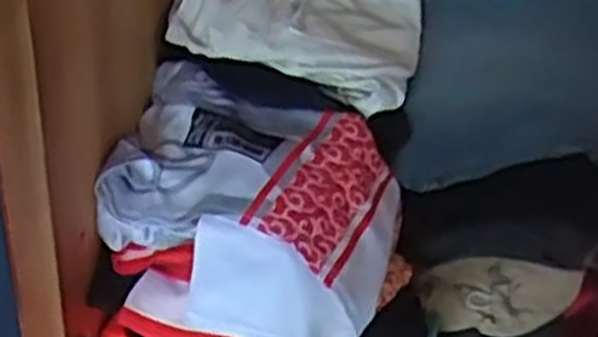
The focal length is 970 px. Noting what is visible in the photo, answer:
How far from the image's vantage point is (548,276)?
1.02 meters

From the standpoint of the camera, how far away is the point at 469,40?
1023 mm

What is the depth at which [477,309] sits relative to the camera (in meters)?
1.01

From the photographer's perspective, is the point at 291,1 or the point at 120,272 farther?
the point at 291,1

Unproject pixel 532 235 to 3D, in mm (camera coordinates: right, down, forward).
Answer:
(236, 68, 981)

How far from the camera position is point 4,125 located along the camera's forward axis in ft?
2.13

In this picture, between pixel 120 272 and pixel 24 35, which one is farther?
pixel 120 272

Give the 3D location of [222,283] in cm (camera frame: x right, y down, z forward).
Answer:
(-6.8, 10.1, 84.9)

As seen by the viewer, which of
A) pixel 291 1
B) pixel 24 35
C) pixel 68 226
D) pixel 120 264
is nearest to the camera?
pixel 24 35

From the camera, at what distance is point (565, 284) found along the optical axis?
102.7 cm

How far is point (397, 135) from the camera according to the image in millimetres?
975

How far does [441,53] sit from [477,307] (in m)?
0.27

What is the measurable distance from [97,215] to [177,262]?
3.34 inches

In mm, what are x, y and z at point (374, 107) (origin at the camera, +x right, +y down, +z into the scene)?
(74, -60, 959)

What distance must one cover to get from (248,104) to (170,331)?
0.751 ft

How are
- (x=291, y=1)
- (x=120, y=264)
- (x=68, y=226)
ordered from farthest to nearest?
(x=291, y=1)
(x=120, y=264)
(x=68, y=226)

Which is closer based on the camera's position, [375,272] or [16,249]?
[16,249]

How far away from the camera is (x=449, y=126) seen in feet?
3.27

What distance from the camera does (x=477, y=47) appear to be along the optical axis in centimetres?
101.9

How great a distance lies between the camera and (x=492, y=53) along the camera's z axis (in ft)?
3.33

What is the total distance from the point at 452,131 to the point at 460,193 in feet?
0.22

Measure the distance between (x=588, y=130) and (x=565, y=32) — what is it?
4.55 inches

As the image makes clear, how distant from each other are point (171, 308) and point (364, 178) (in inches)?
8.48
